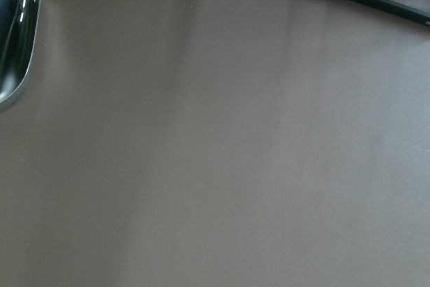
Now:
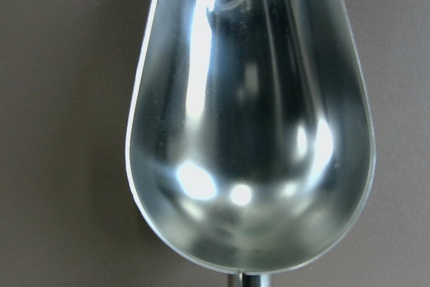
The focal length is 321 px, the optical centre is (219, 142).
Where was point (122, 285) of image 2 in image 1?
out of view
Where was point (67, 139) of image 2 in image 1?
out of view
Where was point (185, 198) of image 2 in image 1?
out of view
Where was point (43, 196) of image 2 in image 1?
out of view
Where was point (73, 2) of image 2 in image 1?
out of view
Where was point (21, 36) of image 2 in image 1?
out of view
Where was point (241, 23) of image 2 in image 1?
[3, 14]
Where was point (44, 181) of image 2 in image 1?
out of view
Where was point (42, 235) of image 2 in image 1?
out of view
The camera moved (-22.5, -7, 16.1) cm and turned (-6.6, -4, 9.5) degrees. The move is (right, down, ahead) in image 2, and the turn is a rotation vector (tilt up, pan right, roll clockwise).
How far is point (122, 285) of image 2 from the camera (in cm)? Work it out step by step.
In image 1: out of view, so can't triangulate
Estimated depth ≈ 17.1 cm
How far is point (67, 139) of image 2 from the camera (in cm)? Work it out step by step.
In image 1: out of view, so can't triangulate
Estimated depth ≈ 16.4 cm
